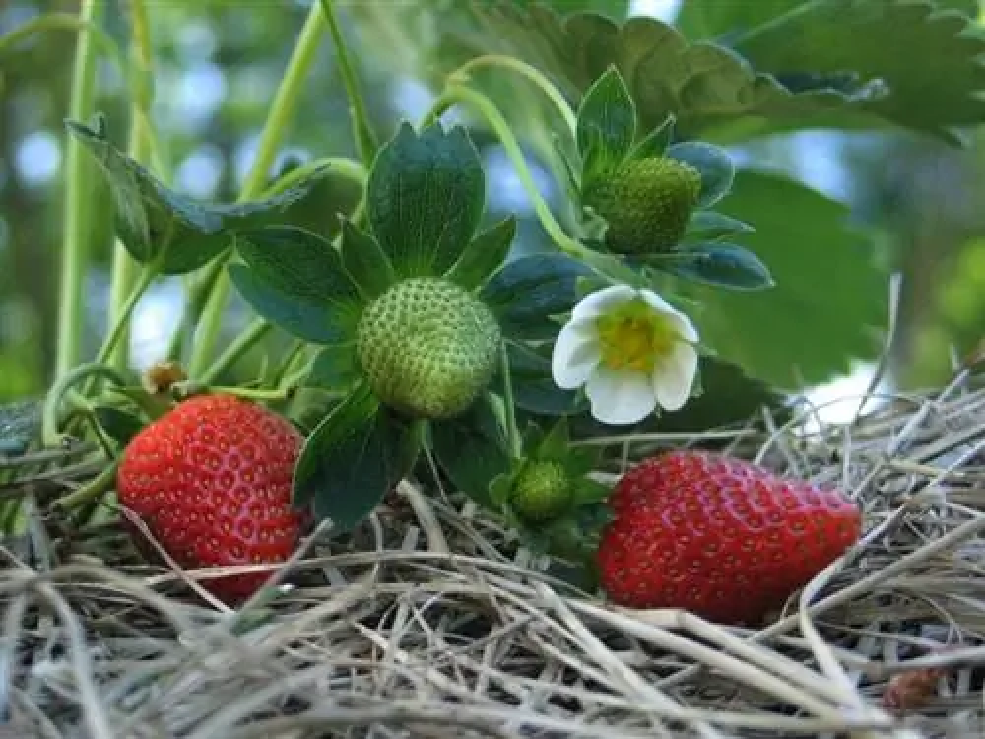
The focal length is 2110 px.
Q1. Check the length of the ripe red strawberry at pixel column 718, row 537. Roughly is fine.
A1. 39 millimeters

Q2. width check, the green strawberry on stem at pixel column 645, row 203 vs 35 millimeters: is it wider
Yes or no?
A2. no

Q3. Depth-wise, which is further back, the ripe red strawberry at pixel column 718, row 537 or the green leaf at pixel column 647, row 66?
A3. the green leaf

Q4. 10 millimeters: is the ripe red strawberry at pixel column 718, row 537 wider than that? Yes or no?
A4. yes

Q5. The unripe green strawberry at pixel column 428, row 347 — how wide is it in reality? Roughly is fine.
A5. 21 millimeters

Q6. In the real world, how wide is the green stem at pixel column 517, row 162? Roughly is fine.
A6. 2 millimeters

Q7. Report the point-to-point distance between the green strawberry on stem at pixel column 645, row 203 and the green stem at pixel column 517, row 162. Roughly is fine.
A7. 40 millimeters

